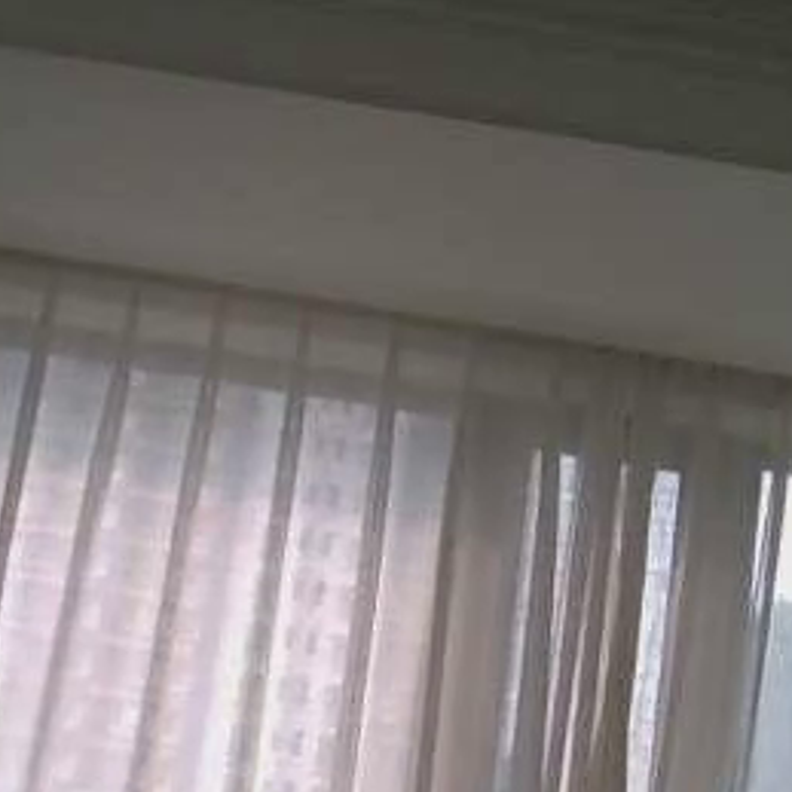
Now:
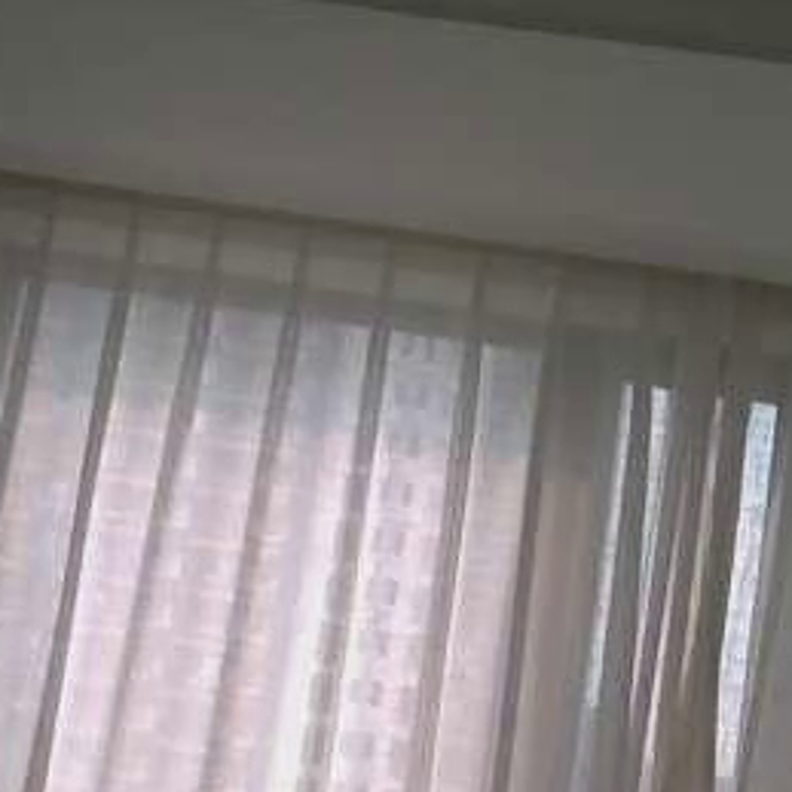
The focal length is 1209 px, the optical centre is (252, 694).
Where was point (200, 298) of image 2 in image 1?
[118, 359]
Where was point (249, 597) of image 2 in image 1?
[166, 659]
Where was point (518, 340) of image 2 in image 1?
[431, 406]
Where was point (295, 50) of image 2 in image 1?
[210, 127]
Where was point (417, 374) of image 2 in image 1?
[333, 436]
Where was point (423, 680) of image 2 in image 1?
[341, 730]
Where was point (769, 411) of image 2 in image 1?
[671, 478]
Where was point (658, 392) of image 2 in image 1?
[566, 459]
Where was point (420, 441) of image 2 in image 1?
[336, 498]
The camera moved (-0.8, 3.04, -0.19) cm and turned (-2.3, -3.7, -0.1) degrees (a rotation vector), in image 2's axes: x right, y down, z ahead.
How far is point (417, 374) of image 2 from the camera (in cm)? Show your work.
Match in image 1: (333, 436)
Lens distortion: small
Corrected for the turn = (333, 436) rotated by (2.3, 3.7, 0.1) degrees = (414, 383)
Disparity in y = 383 - 374 = 9 px, too small to triangulate
Depth ≈ 257.8 cm
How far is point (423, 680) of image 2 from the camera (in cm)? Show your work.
Match in image 1: (341, 730)
Lens distortion: small
Corrected for the turn = (341, 730) rotated by (2.3, 3.7, 0.1) degrees = (420, 682)
Disparity in x = 420 - 423 = -3 px, too small to triangulate
Depth ≈ 250.3 cm
